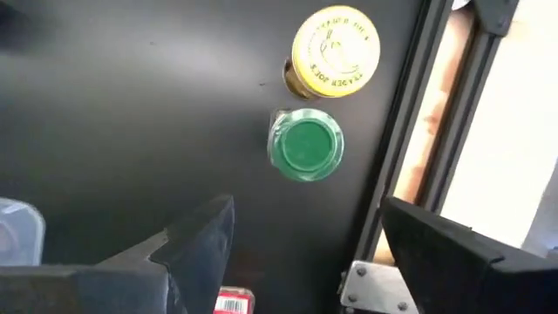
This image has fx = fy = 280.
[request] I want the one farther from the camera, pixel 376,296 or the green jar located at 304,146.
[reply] My answer is pixel 376,296.
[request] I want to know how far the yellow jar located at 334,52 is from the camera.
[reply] Its depth is about 16.7 centimetres.
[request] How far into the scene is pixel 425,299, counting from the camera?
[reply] Around 8.2 centimetres.
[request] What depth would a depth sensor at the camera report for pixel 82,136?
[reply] Roughly 27.1 centimetres.
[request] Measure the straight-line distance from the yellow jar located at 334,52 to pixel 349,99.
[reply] Roughly 12.3 centimetres in a straight line.
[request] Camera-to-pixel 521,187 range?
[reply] It's 31.2 centimetres away.
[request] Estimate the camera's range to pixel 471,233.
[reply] 7.4 centimetres, roughly.
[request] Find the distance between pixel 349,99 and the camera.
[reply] Somewhere near 28.4 centimetres.
